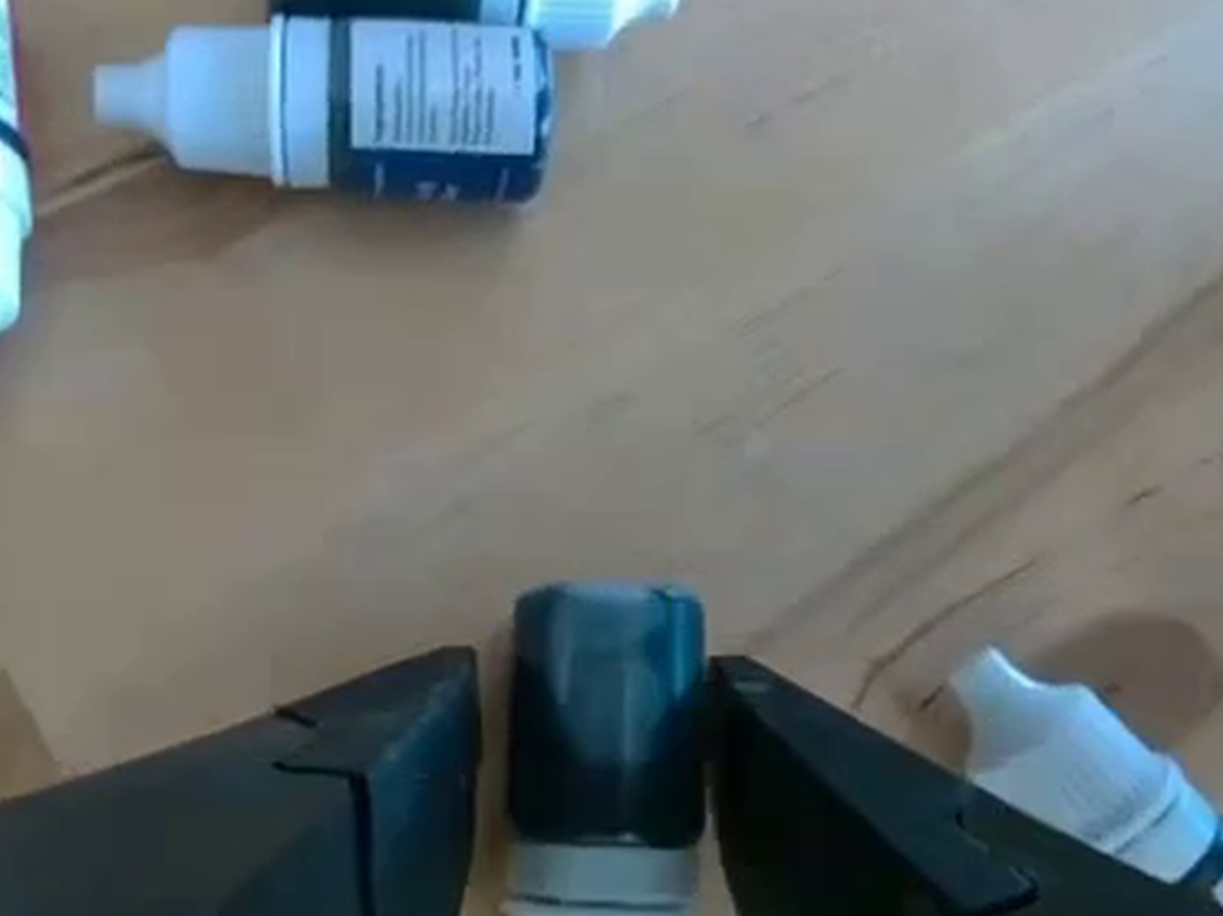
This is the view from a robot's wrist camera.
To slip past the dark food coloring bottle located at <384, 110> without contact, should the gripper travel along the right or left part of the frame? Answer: right
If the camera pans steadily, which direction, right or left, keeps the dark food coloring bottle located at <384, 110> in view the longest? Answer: left
